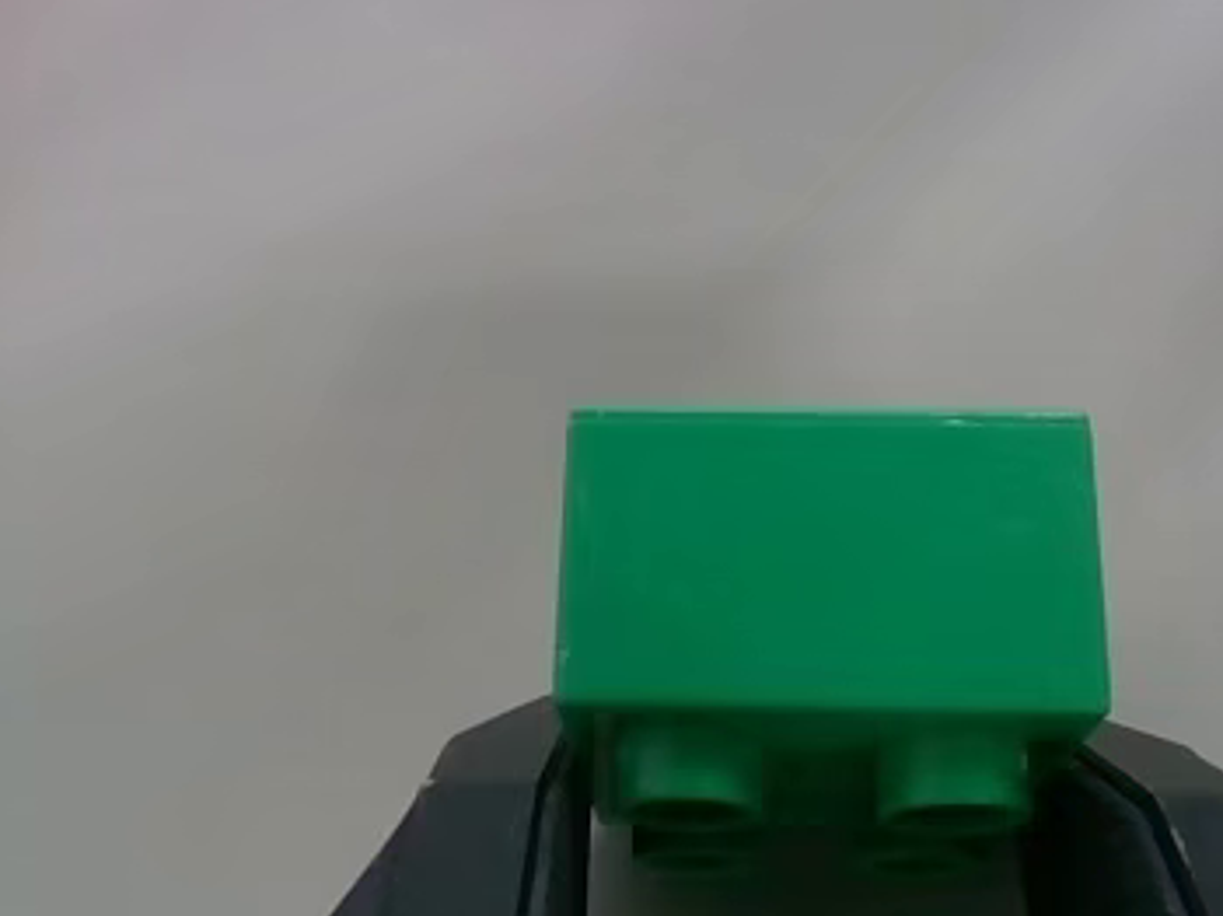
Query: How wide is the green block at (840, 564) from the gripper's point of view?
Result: Around 1.3 inches, I'd say.
